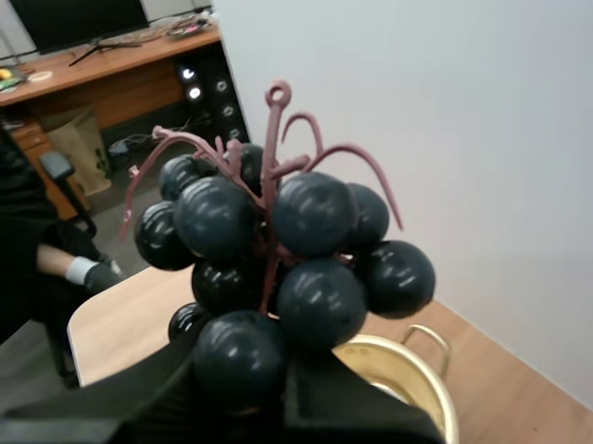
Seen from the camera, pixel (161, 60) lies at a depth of 2.37 m.
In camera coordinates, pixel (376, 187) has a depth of 0.50 m.
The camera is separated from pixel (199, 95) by 2.14 m.
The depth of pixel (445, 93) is 0.34 m.
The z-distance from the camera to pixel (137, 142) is 2.55 m.
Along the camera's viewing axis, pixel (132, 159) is 2.54 m out.
